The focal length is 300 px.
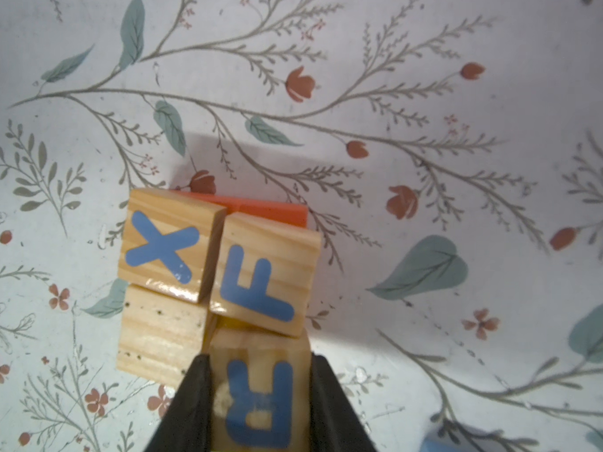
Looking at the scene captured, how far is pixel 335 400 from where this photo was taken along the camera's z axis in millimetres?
77

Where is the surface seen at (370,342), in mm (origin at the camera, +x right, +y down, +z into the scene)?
(25, 42, 123)

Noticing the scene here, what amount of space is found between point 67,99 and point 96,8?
0.038 m

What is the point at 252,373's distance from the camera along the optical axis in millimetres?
87

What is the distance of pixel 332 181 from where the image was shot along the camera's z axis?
0.378 feet

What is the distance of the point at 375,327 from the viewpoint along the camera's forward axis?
122mm

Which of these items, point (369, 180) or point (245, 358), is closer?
point (245, 358)

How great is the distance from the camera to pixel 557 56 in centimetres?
10.7

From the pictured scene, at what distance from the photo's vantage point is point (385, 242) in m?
0.118

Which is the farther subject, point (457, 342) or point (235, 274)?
point (457, 342)

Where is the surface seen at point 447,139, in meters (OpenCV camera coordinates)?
(0.050, -0.029, 0.112)

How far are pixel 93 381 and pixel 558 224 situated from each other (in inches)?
7.84

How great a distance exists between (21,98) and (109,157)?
0.052 m

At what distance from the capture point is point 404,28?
107 millimetres

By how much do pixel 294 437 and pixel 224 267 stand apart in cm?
4.9

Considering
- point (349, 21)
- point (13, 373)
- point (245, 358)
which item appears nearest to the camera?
point (245, 358)

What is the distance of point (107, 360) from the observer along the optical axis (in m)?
0.131

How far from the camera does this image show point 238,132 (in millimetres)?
114

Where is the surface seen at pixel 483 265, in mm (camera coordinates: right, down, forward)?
(63, 13, 117)

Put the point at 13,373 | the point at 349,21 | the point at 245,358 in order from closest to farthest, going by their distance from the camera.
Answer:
the point at 245,358
the point at 349,21
the point at 13,373

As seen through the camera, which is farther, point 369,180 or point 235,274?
point 369,180

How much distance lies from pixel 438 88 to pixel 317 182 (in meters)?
0.052

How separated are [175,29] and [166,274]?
9.1 centimetres
